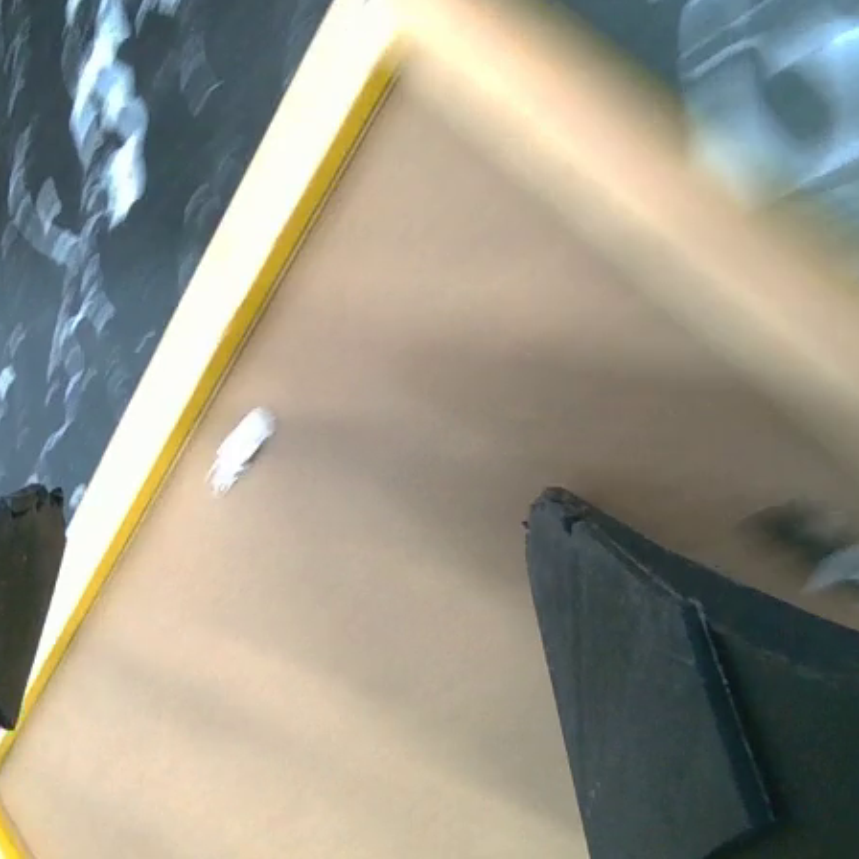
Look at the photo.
How far away from the viewer does the brown backing board @ column 294, row 706 sit in metres?
Answer: 0.208 metres.
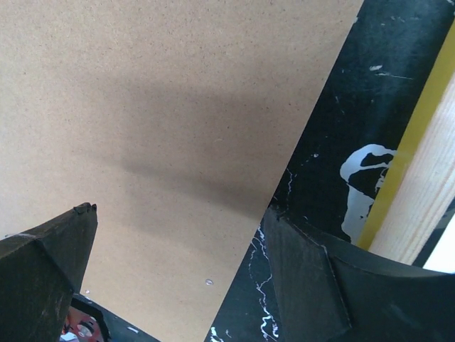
How far away from the viewer does the brown backing board @ column 123, row 105 sit in metres?
Answer: 0.150 metres.
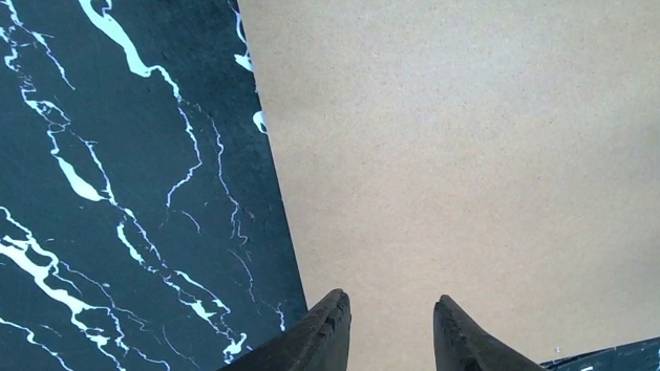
How far away from the viewer does the brown backing board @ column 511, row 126 sit in metres?
Answer: 0.257 metres.
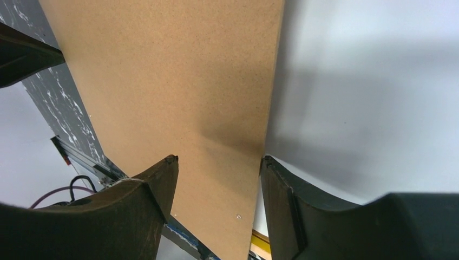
How far away from the viewer does the brown backing board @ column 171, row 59 sit in metres?
Answer: 0.165 metres.
